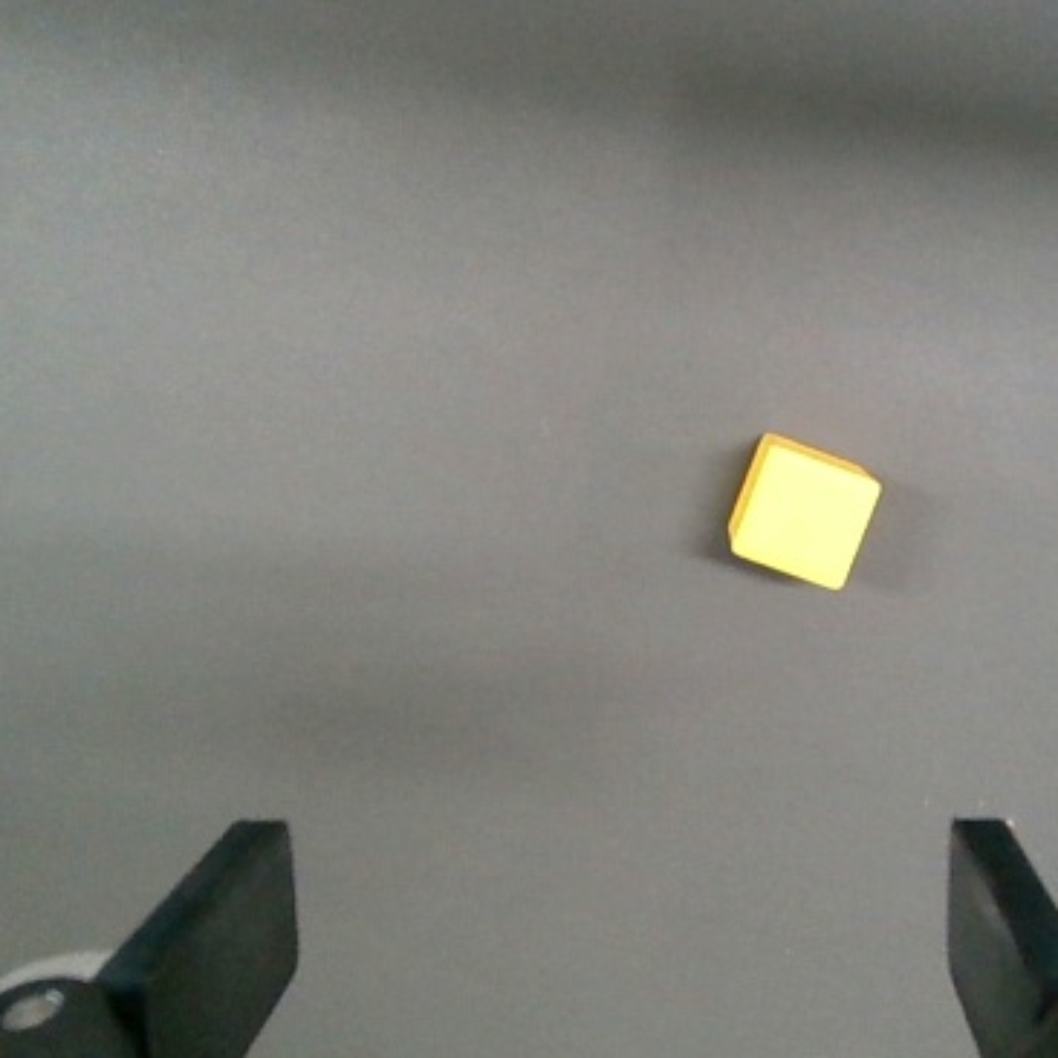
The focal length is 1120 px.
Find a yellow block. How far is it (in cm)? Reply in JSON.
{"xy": [802, 510], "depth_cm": 46.9}
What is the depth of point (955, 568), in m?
0.53
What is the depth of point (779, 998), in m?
0.55
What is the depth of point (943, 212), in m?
0.51
